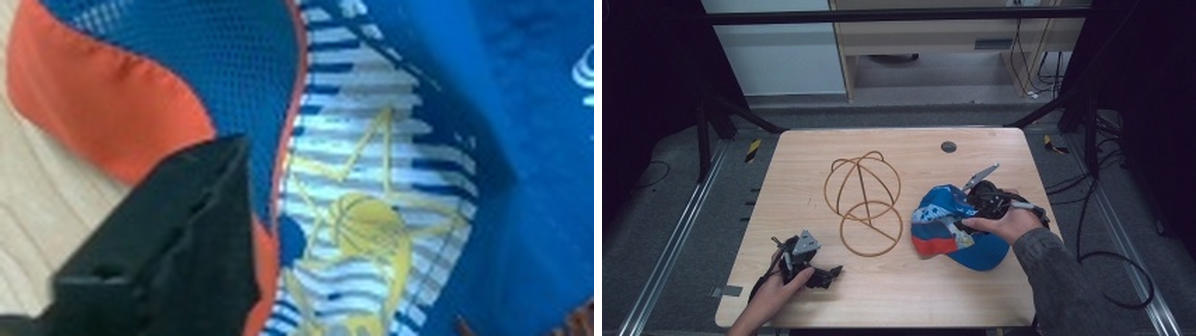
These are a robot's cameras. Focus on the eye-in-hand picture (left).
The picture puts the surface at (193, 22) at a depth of 15.6 centimetres.
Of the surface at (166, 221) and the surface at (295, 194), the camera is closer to the surface at (166, 221).
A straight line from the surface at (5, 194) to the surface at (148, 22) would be 7.5 centimetres long.
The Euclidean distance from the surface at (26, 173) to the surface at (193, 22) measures 8.0 centimetres.
